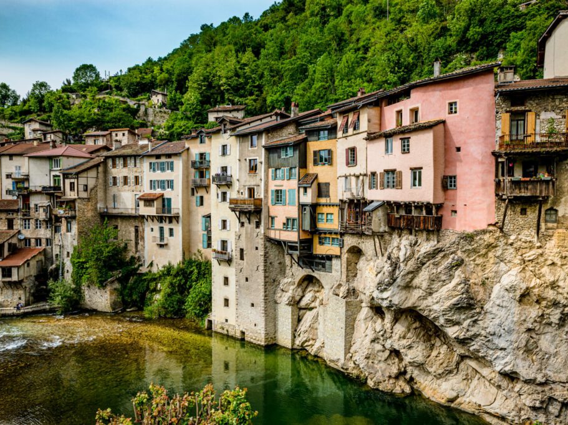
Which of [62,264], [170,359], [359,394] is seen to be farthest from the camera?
[62,264]

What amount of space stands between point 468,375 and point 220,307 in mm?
21339

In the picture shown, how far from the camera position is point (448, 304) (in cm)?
2476

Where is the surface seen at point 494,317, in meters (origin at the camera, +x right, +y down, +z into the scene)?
(11.47, 5.71, 23.75)

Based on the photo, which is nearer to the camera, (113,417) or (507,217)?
(113,417)

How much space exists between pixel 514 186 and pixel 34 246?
49.8 meters

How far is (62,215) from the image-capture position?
4830 centimetres

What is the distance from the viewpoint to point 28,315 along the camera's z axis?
45.1 m

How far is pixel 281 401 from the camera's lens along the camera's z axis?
28.3 meters

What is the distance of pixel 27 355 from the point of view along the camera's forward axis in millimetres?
34717

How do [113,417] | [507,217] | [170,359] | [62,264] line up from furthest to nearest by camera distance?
[62,264] > [170,359] > [507,217] > [113,417]

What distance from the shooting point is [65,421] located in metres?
25.5

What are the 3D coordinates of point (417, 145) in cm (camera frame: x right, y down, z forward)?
(803, -406, 2615)

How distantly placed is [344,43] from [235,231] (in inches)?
2147

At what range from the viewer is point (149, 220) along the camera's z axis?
47562mm

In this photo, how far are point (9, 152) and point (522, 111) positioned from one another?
57.0 meters

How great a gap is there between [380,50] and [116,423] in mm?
64604

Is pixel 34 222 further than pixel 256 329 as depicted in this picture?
Yes

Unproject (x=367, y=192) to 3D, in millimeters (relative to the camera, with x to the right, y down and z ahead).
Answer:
(5889, -1409, 30581)

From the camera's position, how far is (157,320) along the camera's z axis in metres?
42.4

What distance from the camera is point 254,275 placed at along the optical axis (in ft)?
119

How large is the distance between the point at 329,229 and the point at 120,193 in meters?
28.9
